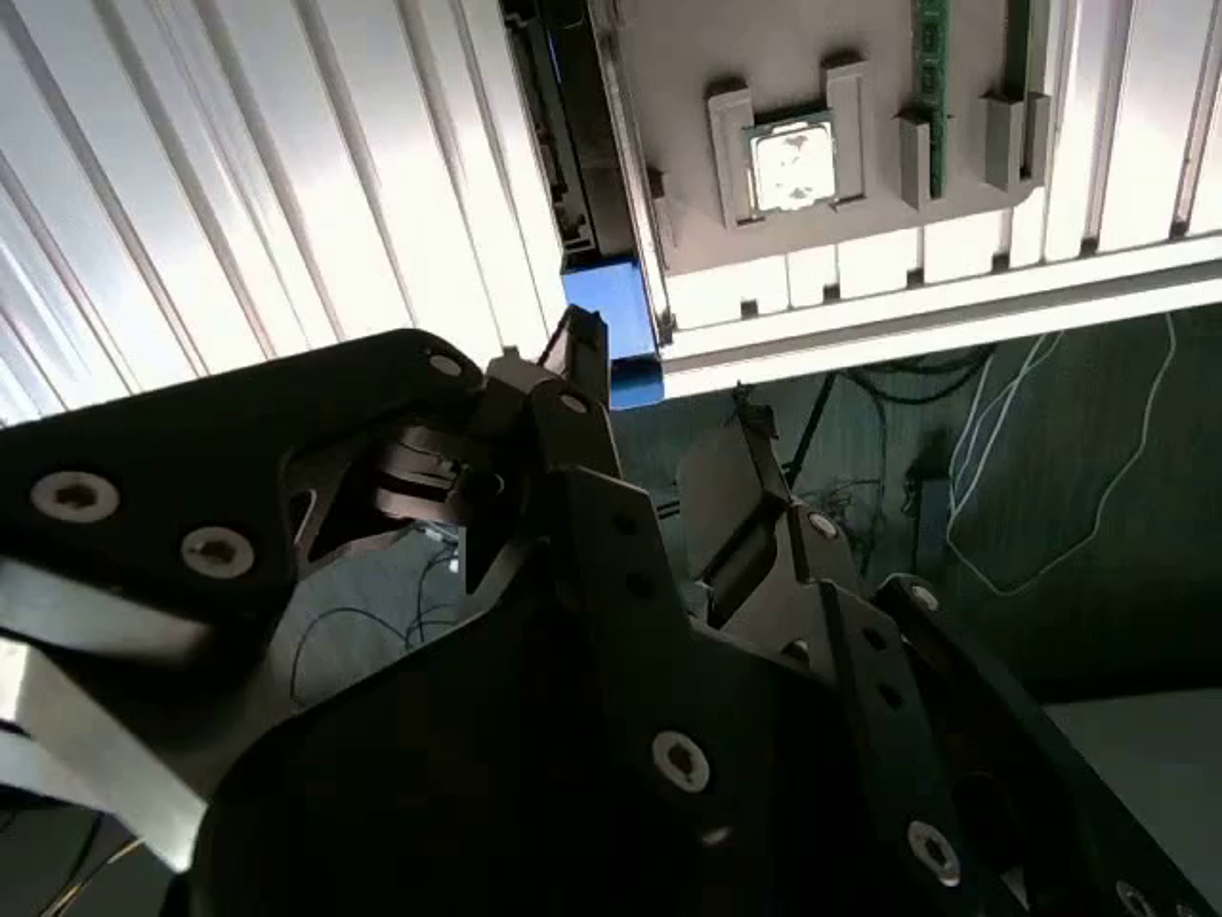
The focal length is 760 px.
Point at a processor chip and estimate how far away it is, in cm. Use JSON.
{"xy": [795, 151], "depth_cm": 30.9}
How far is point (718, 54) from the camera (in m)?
0.299
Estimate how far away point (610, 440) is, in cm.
11.2
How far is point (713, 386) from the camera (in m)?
0.388
